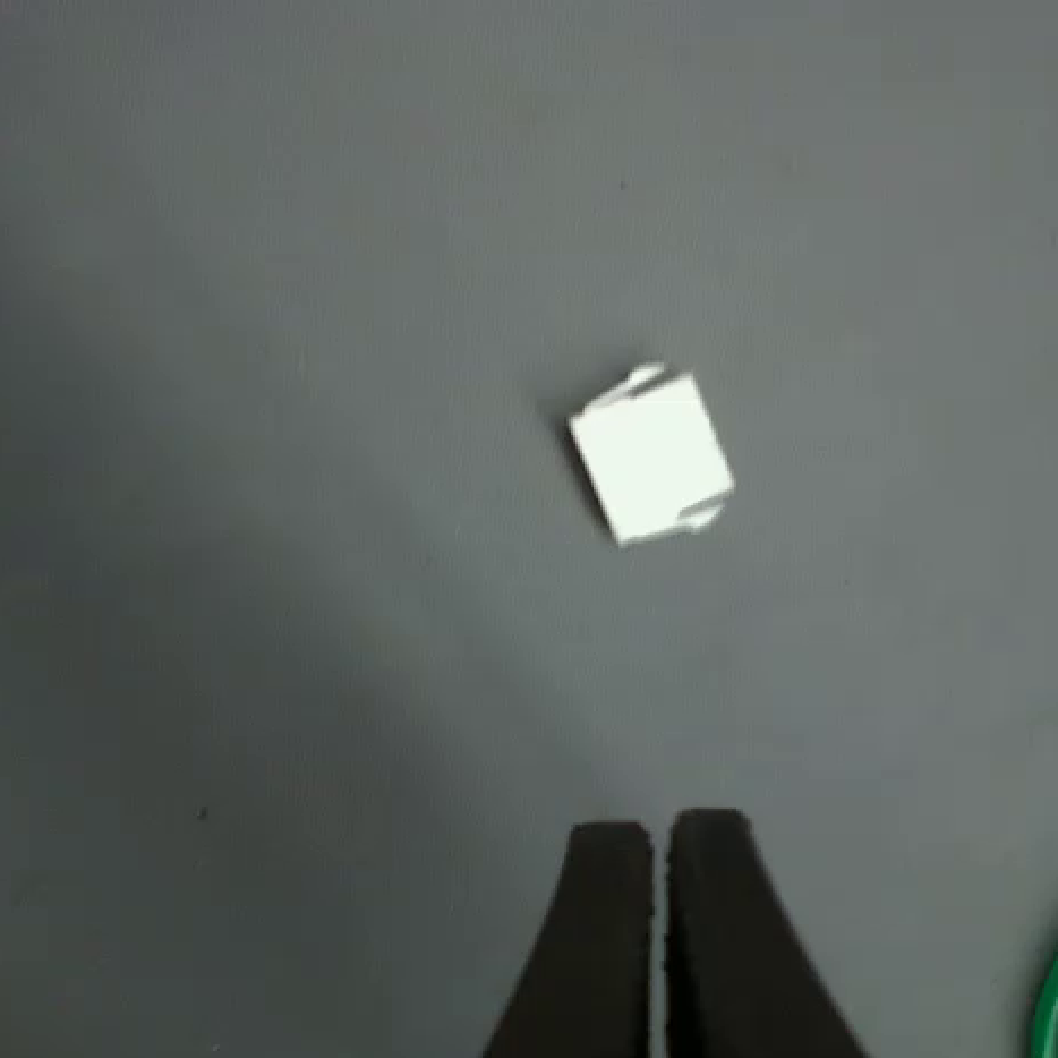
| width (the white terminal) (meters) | 0.026 |
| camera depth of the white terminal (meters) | 0.247 |
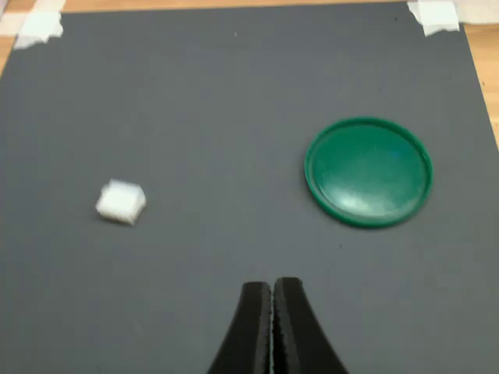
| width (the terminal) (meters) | 0.031 |
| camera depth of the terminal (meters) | 0.318 |
